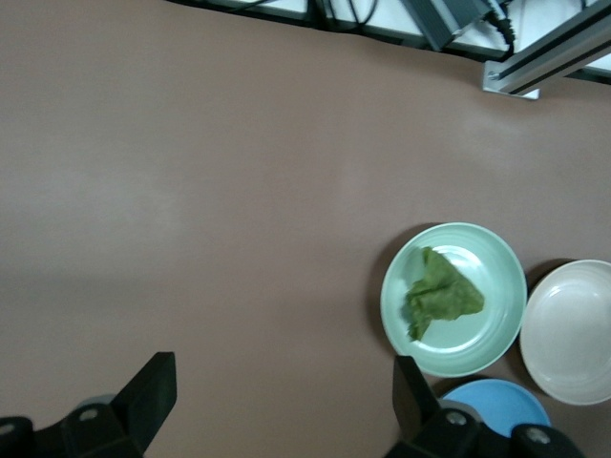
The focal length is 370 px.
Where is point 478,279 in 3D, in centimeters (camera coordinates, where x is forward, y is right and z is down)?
(49.3, 22.8, 6.2)

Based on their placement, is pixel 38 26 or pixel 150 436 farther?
pixel 38 26

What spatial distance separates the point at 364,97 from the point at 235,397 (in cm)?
41.4

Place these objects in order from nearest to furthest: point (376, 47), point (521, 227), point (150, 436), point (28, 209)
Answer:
point (150, 436) → point (28, 209) → point (376, 47) → point (521, 227)

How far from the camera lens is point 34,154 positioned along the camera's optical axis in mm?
426

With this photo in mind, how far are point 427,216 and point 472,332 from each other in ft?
0.55

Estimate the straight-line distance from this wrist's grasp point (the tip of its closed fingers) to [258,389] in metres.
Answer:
0.33

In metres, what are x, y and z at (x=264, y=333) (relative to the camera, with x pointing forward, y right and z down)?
(0.464, -0.055, 0.126)

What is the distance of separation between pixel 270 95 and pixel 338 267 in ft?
0.76

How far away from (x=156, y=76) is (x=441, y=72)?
36.5 centimetres

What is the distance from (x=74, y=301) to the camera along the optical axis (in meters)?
0.43

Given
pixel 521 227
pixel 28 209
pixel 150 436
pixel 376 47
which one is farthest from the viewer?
pixel 521 227

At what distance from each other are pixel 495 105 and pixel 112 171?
503 mm

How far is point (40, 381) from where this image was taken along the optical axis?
42.9cm

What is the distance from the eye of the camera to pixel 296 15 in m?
0.48

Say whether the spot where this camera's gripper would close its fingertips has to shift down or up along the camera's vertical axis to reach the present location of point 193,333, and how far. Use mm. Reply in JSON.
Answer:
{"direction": "down", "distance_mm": 61}

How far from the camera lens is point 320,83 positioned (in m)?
0.47

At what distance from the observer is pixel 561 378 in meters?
0.51

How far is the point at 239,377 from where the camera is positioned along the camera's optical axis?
0.46m

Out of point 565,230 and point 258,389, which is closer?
point 258,389

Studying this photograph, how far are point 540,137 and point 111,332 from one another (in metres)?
0.62

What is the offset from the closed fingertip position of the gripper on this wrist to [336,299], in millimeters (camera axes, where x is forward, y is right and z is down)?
(312, 46, 23)

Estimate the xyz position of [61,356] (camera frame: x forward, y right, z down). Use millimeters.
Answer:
(432, -291, 145)

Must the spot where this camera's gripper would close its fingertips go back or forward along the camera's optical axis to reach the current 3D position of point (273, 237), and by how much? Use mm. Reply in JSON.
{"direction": "forward", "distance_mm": 300}

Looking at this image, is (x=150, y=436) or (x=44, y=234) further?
(x=44, y=234)

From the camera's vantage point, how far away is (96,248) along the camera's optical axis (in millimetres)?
436

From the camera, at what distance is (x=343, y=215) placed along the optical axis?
476 mm
